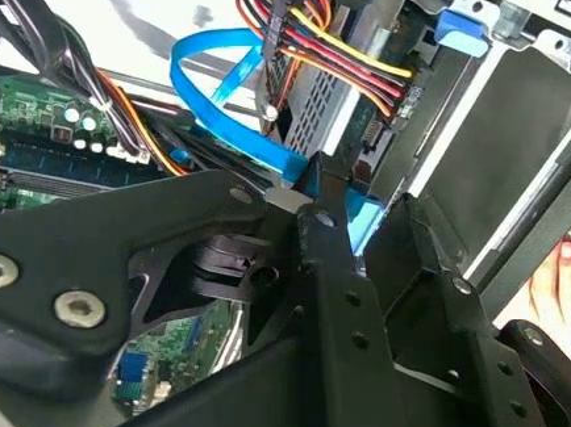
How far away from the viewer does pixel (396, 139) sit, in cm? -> 19.4 cm
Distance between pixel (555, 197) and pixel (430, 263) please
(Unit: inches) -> 4.0 in
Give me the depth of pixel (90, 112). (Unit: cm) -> 31.3 cm
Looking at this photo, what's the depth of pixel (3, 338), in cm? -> 6.2 cm
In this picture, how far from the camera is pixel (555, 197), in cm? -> 19.5 cm
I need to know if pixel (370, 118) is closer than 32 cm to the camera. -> yes
